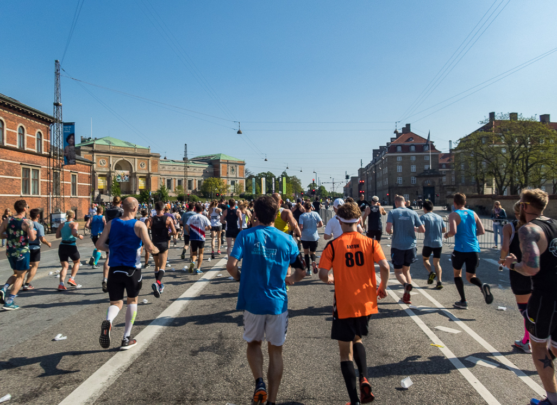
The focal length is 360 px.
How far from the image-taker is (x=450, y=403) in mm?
3348

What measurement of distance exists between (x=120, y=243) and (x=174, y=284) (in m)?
4.16

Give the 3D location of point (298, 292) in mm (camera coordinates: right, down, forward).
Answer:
(431, 1936, 7770)

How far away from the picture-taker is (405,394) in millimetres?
3508

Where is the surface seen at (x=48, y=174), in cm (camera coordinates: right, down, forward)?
(-1943, -239, 3061)

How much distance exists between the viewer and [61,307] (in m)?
6.83

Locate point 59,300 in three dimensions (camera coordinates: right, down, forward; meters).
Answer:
(-4.47, 1.99, 7.38)

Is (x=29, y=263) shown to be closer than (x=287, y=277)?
No

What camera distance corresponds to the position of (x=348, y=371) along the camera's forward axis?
3256 mm

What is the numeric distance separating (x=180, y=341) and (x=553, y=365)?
166 inches

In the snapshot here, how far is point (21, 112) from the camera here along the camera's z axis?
31453 mm

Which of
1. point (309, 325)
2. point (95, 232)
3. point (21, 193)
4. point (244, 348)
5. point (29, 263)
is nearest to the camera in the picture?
point (244, 348)

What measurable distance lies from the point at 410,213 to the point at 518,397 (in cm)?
388

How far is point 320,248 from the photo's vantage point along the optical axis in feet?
49.8

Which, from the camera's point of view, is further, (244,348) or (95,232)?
(95,232)

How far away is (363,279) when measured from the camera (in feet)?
11.5

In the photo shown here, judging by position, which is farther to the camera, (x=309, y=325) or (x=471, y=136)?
(x=471, y=136)

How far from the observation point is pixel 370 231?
32.3 ft

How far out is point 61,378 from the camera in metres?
3.93

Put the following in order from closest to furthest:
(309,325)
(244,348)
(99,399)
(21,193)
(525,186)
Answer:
(99,399) < (244,348) < (309,325) < (21,193) < (525,186)

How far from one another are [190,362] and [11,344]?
272 centimetres

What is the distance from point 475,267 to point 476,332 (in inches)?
57.7

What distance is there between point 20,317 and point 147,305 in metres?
2.08
